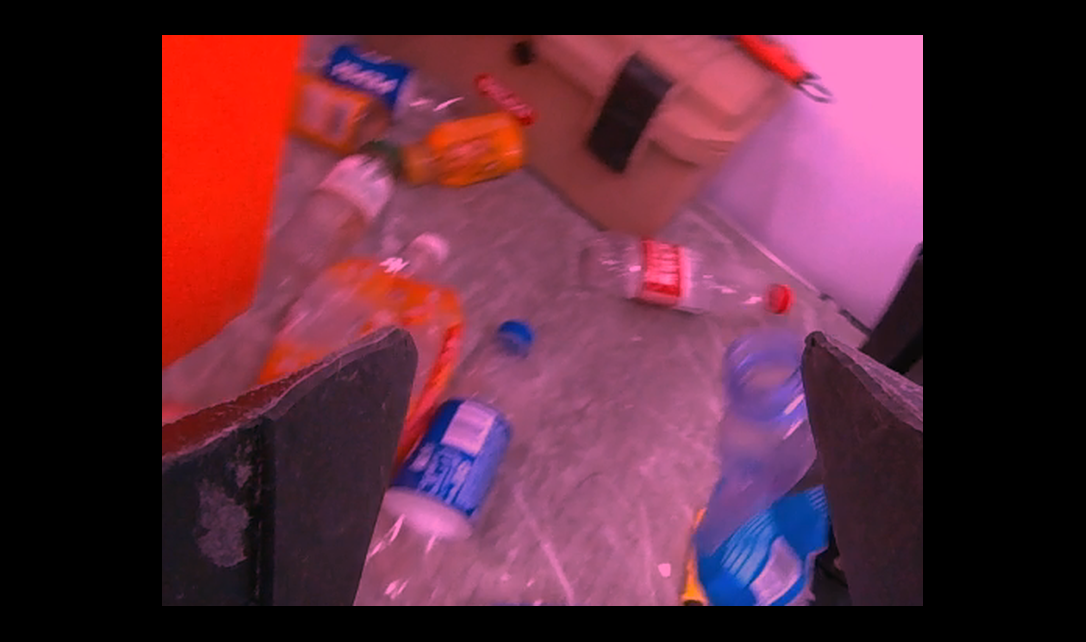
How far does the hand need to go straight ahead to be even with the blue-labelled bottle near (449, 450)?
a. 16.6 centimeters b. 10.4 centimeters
b. 10.4 centimeters
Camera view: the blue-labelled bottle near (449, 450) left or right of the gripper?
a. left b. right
a. left
